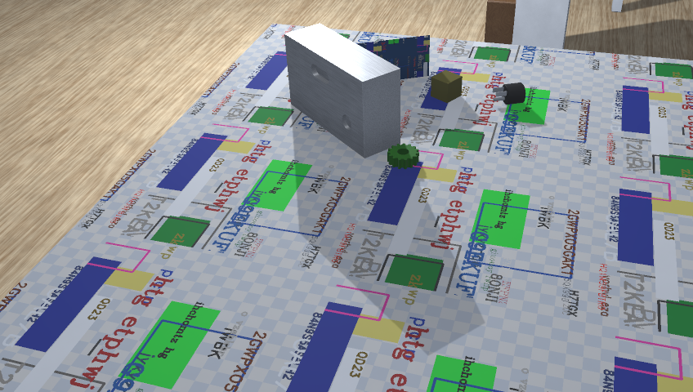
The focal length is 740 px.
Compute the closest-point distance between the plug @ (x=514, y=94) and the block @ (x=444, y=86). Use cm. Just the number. 4.5
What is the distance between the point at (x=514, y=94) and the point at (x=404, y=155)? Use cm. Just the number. 20.7
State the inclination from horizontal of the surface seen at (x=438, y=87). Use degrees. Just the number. 90
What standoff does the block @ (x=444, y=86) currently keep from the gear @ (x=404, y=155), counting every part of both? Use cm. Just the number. 13.9
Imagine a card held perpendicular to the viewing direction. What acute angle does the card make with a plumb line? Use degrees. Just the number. 36
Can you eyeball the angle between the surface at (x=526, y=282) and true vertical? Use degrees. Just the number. 90
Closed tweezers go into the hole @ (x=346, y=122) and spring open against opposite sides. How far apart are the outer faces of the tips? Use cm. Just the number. 2.0
